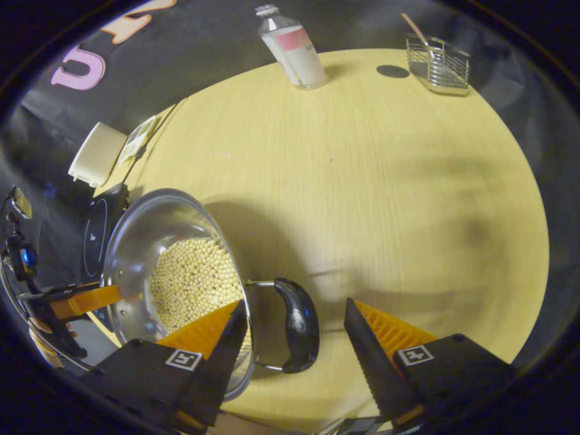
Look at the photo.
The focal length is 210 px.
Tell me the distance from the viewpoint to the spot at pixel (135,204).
8.4 inches.
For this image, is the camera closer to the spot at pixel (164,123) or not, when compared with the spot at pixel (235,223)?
Nope.
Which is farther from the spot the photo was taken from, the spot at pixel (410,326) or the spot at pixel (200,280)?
The spot at pixel (200,280).
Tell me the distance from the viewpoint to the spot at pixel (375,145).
8.2 inches.
